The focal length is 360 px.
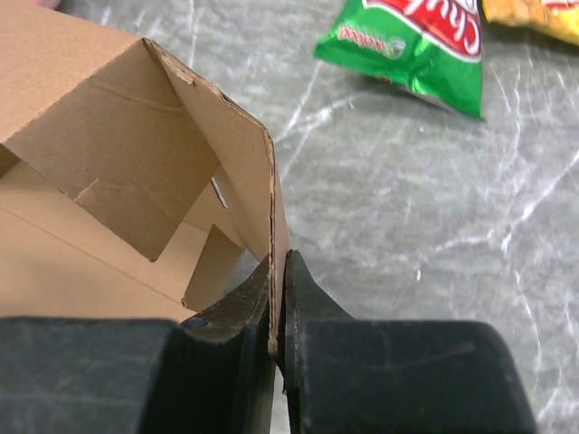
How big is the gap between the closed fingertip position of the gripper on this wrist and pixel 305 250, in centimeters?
17.5

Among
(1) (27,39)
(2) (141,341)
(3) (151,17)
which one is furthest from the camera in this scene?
(3) (151,17)

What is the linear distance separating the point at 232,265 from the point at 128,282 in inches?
3.04

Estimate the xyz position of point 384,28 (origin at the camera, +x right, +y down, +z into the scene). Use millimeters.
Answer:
(75, -159, 300)

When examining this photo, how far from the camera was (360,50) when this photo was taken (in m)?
0.31

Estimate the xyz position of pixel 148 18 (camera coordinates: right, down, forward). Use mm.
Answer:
(-173, -230, 411)

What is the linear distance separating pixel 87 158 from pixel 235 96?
0.28 m

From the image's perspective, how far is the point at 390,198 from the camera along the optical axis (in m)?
0.34

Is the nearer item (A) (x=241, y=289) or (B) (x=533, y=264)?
(A) (x=241, y=289)

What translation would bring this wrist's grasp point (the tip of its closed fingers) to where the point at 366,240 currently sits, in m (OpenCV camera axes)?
(0.070, 0.005, 0.179)

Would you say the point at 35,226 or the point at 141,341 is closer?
the point at 141,341

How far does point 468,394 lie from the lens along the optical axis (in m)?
0.03

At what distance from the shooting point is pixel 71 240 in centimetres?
27.4

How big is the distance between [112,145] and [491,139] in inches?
14.42

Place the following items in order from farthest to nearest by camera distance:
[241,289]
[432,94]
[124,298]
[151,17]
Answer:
1. [151,17]
2. [432,94]
3. [124,298]
4. [241,289]

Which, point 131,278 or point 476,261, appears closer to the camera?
point 131,278

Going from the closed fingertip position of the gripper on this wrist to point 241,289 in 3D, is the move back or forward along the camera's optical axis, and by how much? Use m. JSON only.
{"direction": "back", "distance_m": 0.049}

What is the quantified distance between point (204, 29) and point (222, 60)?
0.166ft

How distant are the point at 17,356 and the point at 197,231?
237 mm

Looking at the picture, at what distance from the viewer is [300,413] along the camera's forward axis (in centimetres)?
3.0

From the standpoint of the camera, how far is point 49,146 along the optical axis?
0.11m

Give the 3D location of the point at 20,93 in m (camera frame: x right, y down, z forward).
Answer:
(-0.087, -0.039, 0.111)

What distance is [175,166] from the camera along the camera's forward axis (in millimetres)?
150

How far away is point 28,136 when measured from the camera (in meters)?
0.10

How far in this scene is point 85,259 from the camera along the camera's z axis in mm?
271

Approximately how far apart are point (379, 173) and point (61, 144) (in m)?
0.29

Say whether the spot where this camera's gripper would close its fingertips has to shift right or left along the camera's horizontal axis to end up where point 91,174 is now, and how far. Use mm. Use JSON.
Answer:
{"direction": "left", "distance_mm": 65}
